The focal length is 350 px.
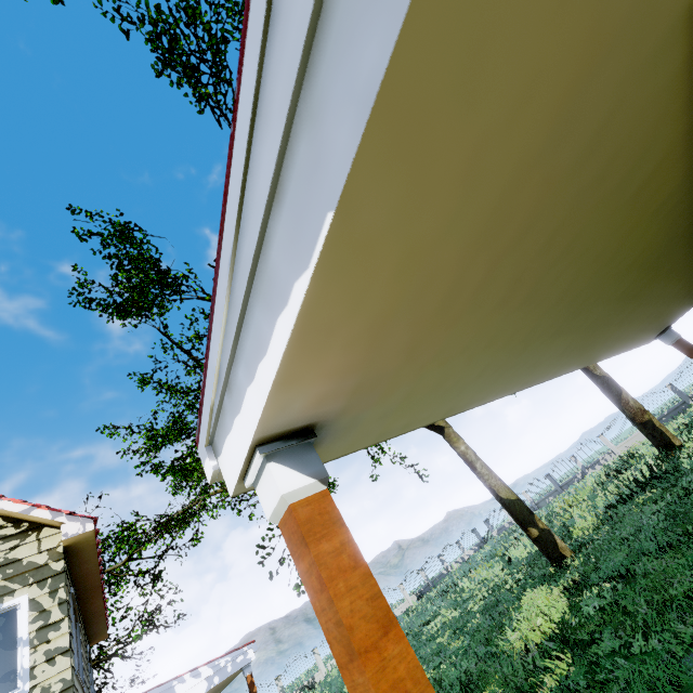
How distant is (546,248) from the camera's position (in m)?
1.12

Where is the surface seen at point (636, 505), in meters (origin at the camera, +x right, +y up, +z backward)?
(9.81, -5.37, -11.73)

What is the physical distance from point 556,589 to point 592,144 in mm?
12274

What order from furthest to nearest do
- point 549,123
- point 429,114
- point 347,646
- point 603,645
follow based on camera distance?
point 603,645
point 347,646
point 549,123
point 429,114

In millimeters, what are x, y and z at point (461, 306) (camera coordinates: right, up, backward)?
(364, 125, -1093)

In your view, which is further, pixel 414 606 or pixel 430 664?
pixel 414 606

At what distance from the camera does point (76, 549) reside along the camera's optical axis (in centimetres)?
693

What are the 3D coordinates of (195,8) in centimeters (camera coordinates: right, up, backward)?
(-466, 1043, -1068)

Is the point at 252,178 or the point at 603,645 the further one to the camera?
the point at 603,645

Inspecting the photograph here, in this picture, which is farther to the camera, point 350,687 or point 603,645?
point 603,645

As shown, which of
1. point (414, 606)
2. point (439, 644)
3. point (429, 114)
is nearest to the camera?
point (429, 114)

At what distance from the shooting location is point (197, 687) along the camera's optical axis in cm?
732

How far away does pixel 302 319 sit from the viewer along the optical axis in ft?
2.45

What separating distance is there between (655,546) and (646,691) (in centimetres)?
504

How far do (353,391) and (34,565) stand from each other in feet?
28.1

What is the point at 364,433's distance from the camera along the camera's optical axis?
4.69ft

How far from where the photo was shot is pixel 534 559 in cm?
1478

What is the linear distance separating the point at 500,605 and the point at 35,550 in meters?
13.5

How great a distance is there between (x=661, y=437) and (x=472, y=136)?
20.5 m

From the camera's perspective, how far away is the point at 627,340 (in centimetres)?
351

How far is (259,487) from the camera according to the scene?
1.08m

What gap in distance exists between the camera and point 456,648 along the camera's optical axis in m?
10.8

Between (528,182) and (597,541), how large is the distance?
14.0m
